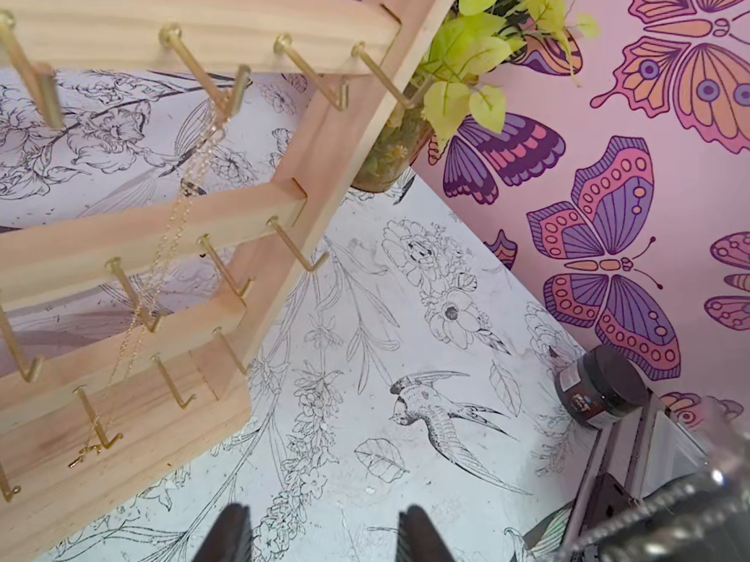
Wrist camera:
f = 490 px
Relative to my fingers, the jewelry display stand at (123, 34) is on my left.
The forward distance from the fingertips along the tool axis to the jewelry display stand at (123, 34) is 70 millimeters.
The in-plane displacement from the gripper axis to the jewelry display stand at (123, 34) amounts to 51 millimeters to the left and 80 millimeters up.
